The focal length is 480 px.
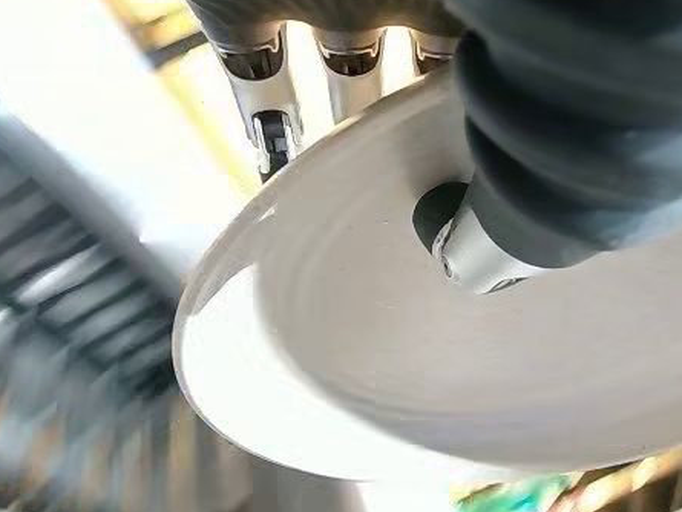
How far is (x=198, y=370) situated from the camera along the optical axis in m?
0.151

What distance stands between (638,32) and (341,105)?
92mm

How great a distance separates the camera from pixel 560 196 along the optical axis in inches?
2.68

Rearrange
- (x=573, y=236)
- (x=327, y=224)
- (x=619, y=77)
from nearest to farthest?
1. (x=619, y=77)
2. (x=573, y=236)
3. (x=327, y=224)

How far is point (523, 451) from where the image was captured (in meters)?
0.213

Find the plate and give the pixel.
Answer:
(391,387)

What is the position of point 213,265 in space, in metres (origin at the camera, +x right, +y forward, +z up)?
(-0.032, 0.126, -0.003)

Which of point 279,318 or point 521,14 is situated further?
point 279,318

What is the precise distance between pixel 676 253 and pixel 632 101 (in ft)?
0.460

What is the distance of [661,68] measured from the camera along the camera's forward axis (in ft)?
0.154

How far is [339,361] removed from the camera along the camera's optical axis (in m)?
0.170

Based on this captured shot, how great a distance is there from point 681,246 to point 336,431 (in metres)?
0.145

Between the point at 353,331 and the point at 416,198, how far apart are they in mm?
62

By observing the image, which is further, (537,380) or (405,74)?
(537,380)

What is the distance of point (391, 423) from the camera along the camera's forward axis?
0.632ft

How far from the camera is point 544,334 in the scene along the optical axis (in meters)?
0.186

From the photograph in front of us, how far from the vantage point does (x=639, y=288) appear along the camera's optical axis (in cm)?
17.2

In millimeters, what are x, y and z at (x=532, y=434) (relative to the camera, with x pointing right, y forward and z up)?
(88, 211, -83)
